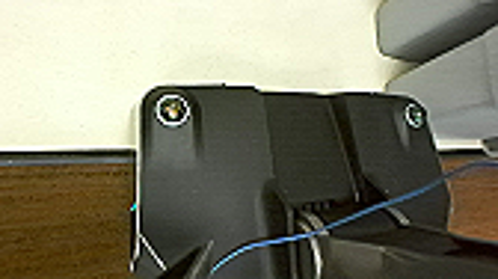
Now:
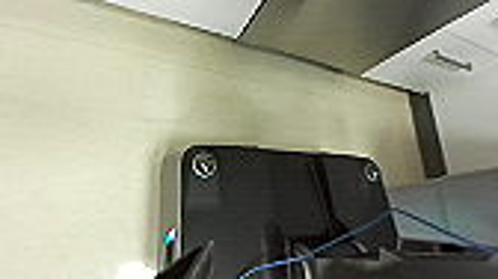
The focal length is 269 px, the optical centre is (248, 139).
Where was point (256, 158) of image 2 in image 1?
[248, 100]
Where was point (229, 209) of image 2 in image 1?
[210, 167]
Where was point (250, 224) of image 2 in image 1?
[239, 186]
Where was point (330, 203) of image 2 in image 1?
[355, 157]
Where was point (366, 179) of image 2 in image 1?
[407, 125]
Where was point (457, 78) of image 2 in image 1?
out of view
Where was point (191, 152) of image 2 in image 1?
[154, 95]
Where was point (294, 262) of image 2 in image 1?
[300, 241]
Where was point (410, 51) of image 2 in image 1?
out of view
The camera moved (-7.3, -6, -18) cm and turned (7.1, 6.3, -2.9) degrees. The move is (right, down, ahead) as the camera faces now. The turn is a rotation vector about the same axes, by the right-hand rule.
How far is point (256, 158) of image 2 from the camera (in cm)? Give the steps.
Match in image 1: (248, 100)
Lens distortion: small
Without the rotation = (248, 100) rotated by (-7.1, -6.3, 2.9) degrees = (220, 133)
Disparity in x = 220 - 256 = -36 px
Pixels from centre = 220 - 248 = -28 px
Depth = (focal length * move right - pixels from centre * move ahead) / disparity = (269 * (-7.3) - (-28) * (-18)) / (-36) = (-1963.7 - 504) / (-36) = -2467.7 / (-36) = 68.5 cm
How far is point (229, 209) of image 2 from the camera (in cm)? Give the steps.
Match in image 1: (210, 167)
Lens distortion: small
Without the rotation = (210, 167) rotated by (-7.1, -6.3, 2.9) degrees = (176, 200)
Disparity in x = 176 - 229 = -53 px
Pixels from centre = 176 - 248 = -72 px
Depth = (focal length * move right - pixels from centre * move ahead) / disparity = (269 * (-7.3) - (-72) * (-18)) / (-53) = (-1963.7 - 1296) / (-53) = -3259.7 / (-53) = 61.5 cm
